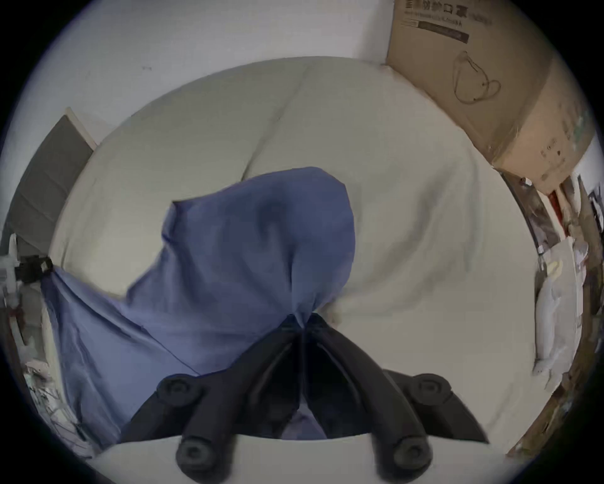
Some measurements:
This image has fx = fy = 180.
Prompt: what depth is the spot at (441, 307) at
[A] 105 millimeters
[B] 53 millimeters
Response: [A] 105 millimeters

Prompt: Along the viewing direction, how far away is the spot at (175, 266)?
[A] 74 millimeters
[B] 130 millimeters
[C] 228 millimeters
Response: [B] 130 millimeters

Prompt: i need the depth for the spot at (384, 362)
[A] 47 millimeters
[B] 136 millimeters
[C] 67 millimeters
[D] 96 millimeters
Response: [D] 96 millimeters

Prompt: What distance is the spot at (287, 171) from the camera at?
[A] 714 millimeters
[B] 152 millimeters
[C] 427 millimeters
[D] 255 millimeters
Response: [B] 152 millimeters

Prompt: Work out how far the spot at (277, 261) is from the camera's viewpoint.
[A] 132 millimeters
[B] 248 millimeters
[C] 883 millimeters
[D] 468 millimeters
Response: [A] 132 millimeters

